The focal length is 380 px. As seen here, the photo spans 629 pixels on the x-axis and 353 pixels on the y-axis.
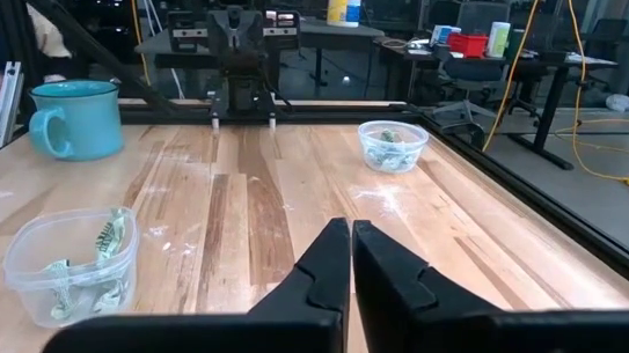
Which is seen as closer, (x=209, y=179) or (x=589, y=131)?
(x=209, y=179)

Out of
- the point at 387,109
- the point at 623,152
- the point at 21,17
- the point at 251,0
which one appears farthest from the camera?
the point at 623,152

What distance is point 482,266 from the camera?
37.2 centimetres

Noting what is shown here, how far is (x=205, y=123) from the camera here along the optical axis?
72.4 centimetres

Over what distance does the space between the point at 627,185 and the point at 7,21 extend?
11.442ft

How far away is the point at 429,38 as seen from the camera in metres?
3.062

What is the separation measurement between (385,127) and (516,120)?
12.029ft

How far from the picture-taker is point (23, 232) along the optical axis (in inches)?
11.38

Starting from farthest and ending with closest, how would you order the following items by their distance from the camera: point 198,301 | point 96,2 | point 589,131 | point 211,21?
point 589,131 > point 96,2 > point 211,21 > point 198,301

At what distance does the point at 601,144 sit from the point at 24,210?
4.354m

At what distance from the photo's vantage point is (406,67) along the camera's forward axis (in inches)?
122.44

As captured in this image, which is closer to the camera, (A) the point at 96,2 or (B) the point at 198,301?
(B) the point at 198,301

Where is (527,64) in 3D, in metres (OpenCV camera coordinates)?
(1.656, -0.873, 2.858)

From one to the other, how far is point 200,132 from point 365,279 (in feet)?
2.094

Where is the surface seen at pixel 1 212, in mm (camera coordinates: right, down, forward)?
(-344, 39, 413)

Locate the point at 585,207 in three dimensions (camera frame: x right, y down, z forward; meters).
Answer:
(1.734, 0.200, 2.360)

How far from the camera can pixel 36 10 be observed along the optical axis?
0.600 metres

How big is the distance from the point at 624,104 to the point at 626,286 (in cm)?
521.7

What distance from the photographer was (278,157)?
59.4 cm

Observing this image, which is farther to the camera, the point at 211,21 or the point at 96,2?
the point at 96,2

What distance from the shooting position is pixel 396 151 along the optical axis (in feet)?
1.794

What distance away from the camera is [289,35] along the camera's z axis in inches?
21.41

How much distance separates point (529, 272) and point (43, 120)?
0.596 metres
